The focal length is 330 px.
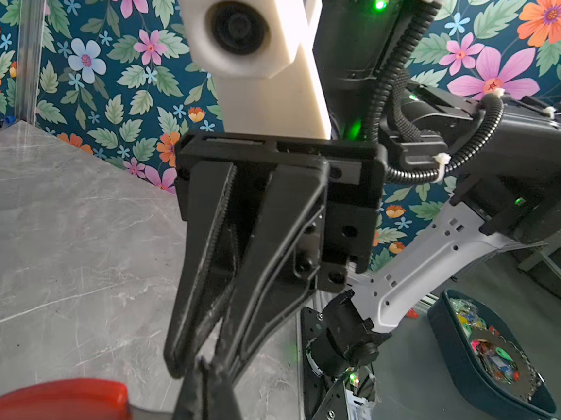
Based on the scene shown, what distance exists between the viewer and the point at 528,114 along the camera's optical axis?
306 millimetres

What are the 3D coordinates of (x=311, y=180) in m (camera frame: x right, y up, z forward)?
(0.010, 0.011, 0.134)

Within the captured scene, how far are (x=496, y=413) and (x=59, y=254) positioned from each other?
2.783 ft

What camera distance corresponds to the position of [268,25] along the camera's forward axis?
3.81 inches

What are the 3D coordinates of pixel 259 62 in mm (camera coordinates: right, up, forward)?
(-8, 46, 107)

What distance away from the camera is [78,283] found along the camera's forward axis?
0.457 m

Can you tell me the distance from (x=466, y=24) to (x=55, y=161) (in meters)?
0.811

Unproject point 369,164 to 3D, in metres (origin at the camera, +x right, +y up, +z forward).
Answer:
(0.036, 0.019, 0.151)

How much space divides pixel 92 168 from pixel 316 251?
0.658 m

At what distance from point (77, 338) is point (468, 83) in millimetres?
776

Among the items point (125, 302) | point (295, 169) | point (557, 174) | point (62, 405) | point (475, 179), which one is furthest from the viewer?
point (125, 302)

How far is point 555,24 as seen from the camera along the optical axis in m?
0.636

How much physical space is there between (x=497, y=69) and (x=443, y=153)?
1.790ft

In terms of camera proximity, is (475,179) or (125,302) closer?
(475,179)

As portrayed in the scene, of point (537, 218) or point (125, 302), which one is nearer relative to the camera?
point (537, 218)

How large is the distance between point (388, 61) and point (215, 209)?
0.440ft

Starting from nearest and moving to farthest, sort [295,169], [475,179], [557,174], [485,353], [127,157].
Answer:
[295,169]
[557,174]
[475,179]
[127,157]
[485,353]

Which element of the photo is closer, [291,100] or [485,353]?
[291,100]

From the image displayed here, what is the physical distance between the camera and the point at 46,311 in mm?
405

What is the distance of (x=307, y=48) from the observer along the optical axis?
4.66 inches

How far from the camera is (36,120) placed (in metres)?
0.691

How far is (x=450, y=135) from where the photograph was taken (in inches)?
10.06

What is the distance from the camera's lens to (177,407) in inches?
2.88
